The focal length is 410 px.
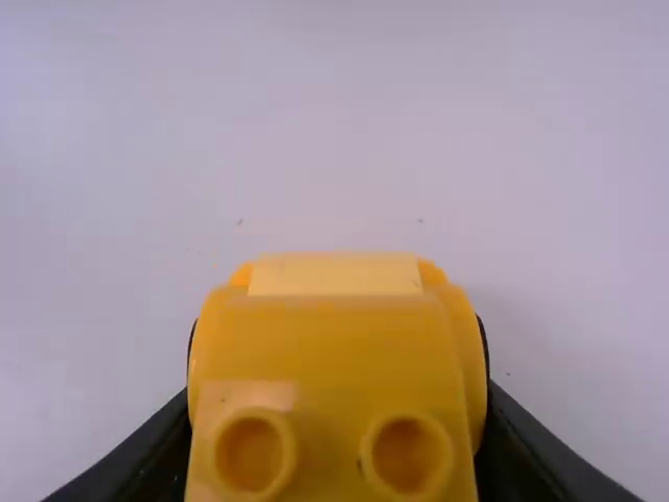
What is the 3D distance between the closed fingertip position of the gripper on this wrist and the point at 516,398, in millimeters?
45

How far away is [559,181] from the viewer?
12.7 cm

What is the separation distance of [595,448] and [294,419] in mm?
78

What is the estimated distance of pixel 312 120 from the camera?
14.0 centimetres

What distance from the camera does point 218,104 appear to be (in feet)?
0.476

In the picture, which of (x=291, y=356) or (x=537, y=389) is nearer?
(x=291, y=356)

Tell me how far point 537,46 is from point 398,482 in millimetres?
159

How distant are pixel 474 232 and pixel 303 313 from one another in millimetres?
70

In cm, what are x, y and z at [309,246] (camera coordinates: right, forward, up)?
(-0.8, 12.1, 0.3)

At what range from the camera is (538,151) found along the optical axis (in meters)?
0.132

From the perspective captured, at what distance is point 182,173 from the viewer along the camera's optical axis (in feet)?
0.437

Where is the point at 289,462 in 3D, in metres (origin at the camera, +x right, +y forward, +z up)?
(-0.007, 0.060, -0.030)

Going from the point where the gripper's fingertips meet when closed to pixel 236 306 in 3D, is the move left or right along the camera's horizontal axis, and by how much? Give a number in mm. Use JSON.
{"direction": "left", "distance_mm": 18}

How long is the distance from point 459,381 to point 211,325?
4.3 cm

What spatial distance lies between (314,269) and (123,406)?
65 mm

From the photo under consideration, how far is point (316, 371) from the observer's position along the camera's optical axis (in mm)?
65

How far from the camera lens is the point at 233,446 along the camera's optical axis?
0.203 feet

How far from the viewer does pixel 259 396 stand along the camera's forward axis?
0.064 metres

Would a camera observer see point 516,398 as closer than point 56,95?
Yes

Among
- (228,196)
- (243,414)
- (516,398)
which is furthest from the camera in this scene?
(228,196)

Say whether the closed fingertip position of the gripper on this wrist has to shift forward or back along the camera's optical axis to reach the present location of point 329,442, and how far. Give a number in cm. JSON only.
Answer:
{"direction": "back", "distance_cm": 3.3}

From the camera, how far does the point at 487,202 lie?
12.5 centimetres

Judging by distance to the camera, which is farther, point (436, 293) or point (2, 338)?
point (2, 338)

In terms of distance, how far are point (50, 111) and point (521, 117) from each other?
16.6 cm

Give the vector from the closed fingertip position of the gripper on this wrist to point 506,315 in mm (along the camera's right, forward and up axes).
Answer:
(45, 15, 19)

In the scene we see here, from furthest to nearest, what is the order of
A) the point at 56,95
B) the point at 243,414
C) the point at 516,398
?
the point at 56,95 > the point at 516,398 > the point at 243,414

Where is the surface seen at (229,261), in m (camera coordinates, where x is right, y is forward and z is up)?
(-0.031, 0.119, -0.002)
